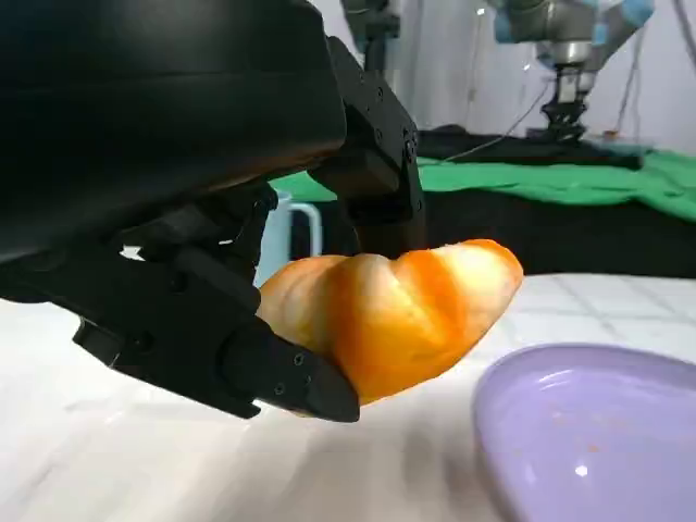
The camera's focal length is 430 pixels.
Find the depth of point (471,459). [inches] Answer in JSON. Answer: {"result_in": 8.7}
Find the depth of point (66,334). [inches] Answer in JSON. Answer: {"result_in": 12.7}
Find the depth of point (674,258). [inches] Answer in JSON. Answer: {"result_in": 19.7}
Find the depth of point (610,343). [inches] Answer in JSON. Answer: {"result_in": 13.6}
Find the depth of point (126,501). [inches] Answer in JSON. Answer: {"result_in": 7.4}
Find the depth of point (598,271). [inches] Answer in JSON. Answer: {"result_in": 20.1}
